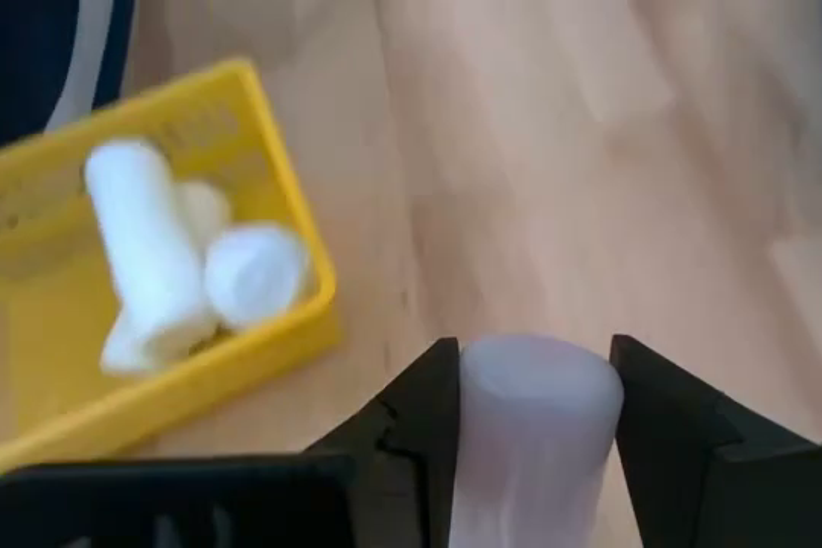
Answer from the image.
The nearer to the camera, of the yellow basket and the small white roll located at x=256, y=274, is the small white roll.
The physical width of the small white roll located at x=256, y=274 comes out to 0.03 meters.
The distance separating the yellow basket located at x=46, y=291 and the small white roll located at x=256, y=274 is roughly 0.14 meters.
